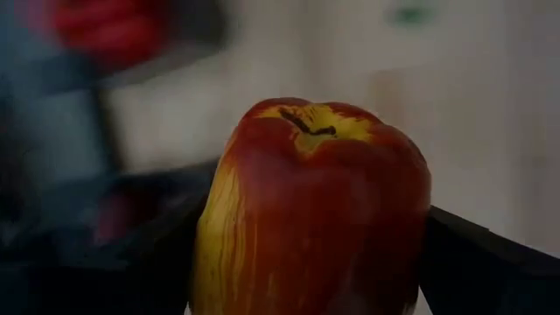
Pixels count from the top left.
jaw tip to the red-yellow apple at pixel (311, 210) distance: 0.046 m
